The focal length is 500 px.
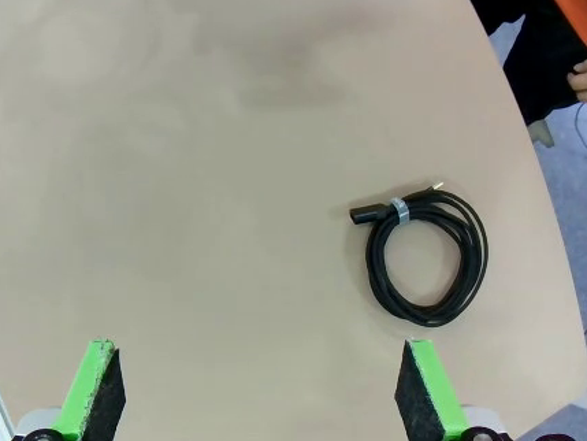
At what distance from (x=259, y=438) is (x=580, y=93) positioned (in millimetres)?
703

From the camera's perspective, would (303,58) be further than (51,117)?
Yes

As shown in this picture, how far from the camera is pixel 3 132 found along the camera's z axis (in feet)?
1.34

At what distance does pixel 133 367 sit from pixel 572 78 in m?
0.75

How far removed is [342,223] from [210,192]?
125 millimetres

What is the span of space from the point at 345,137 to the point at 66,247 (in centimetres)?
27.7

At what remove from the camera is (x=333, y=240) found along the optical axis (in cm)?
45.9

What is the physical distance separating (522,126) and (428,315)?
0.24m

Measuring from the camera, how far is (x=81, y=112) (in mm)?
425

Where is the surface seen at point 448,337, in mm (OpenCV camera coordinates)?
(155, 114, 474)

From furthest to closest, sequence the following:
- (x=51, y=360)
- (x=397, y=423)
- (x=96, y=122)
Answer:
(x=397, y=423), (x=96, y=122), (x=51, y=360)

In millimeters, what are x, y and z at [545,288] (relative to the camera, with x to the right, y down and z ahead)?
(279, 72, 502)

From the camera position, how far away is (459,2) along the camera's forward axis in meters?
0.51

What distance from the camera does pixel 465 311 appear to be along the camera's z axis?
0.48m

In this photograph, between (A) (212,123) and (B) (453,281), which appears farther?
(B) (453,281)

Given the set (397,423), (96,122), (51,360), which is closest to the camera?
(51,360)

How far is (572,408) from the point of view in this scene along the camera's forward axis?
4.831 ft

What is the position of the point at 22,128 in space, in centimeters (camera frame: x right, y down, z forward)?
(-25.0, -8.8, 41.3)

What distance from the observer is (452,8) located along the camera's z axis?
0.51 metres

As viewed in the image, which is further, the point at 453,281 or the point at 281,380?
the point at 453,281

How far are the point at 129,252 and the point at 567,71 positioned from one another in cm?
75.7

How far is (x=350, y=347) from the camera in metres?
0.45

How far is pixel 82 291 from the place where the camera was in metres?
0.41
